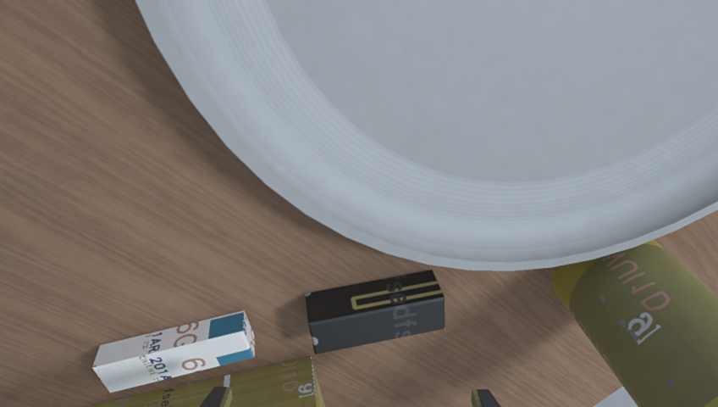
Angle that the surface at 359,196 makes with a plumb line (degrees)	63
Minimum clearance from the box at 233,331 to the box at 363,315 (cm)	2.4
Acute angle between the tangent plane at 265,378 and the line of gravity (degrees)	0
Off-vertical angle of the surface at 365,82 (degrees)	90
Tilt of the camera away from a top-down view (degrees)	33
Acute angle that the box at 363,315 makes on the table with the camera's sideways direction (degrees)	6
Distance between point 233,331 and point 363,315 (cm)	4.9
